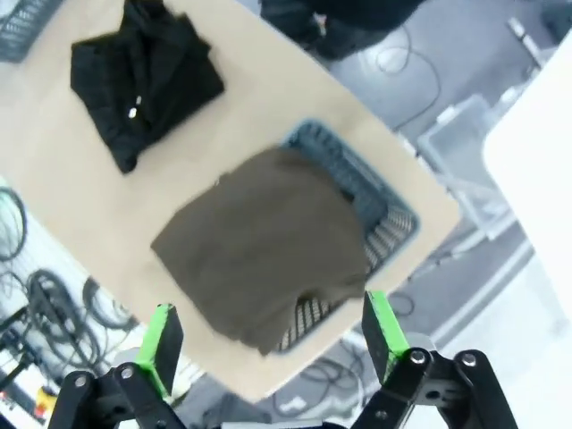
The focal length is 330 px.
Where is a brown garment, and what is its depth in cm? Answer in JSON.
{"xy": [273, 237], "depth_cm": 34.4}
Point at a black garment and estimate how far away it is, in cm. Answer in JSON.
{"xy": [141, 76], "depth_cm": 43.0}
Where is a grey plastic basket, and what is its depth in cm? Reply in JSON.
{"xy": [390, 223], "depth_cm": 50.9}
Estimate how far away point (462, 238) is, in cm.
144.4
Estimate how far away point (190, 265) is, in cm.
37.1
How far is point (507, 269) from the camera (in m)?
1.476
